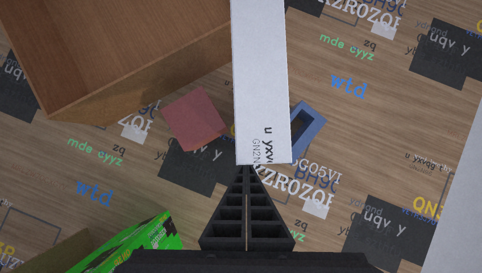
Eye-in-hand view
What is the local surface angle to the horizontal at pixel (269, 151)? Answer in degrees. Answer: 0
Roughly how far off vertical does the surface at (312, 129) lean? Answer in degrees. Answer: 90
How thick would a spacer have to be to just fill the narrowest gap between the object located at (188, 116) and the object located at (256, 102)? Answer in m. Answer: 0.012
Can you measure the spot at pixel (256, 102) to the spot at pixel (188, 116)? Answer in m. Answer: 0.122
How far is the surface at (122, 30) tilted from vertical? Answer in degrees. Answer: 90
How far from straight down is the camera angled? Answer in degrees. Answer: 3
